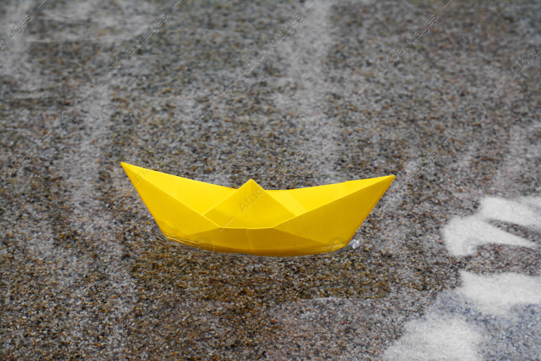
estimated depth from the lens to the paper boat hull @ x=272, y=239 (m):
0.43
